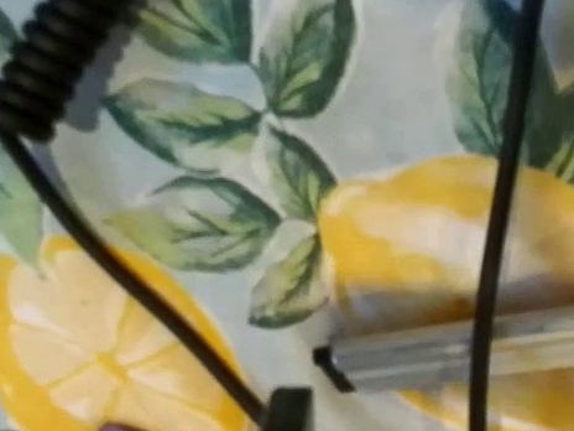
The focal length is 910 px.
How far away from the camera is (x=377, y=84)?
191 mm

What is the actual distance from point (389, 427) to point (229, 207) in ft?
0.214

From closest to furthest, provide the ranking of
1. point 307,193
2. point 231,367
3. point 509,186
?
point 509,186 → point 307,193 → point 231,367

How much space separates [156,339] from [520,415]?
92 mm

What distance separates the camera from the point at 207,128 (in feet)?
0.678

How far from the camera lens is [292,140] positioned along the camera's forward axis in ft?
0.659

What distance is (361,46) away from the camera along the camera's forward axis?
18.9 centimetres

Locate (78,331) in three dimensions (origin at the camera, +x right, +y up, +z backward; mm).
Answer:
(-52, -30, -237)

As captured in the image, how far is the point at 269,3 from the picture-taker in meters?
0.193

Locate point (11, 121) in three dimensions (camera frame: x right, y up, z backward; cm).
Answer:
(-5.8, 1.9, -20.5)

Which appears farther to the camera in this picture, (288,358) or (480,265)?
(288,358)

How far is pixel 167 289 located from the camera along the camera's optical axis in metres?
0.224

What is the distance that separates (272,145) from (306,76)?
1.7 centimetres

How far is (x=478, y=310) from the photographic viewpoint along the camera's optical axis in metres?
0.189

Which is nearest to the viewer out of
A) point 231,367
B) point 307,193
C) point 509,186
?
point 509,186

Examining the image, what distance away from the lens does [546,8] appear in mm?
174

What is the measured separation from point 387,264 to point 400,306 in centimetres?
1.1

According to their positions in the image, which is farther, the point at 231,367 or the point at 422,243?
the point at 231,367

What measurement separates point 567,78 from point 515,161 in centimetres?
1.9

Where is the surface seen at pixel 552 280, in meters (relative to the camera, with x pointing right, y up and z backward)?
(0.057, -0.014, -0.190)

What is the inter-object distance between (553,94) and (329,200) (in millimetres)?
54

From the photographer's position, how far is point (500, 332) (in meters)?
0.191
